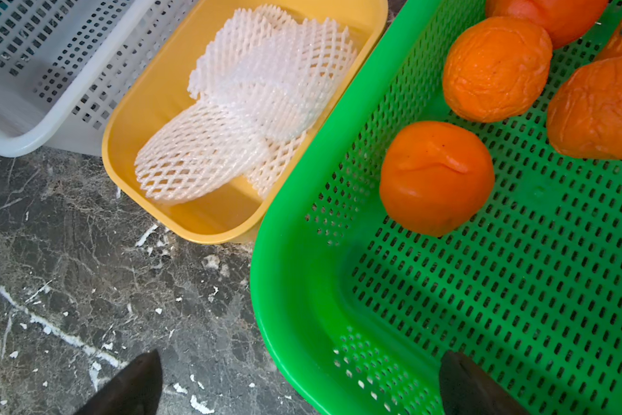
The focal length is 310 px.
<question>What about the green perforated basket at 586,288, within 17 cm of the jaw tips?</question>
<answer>No</answer>
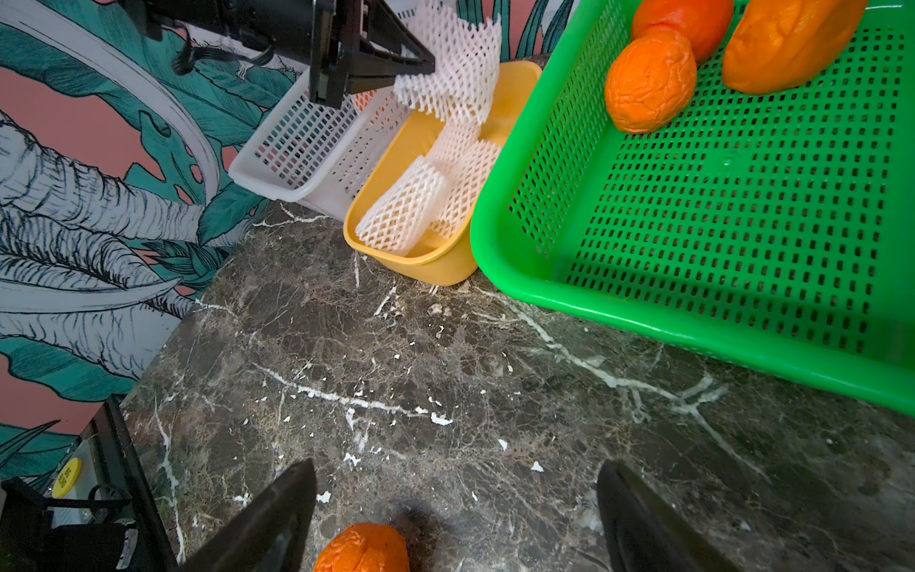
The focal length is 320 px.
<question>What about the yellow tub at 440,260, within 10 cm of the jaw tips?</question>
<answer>No</answer>
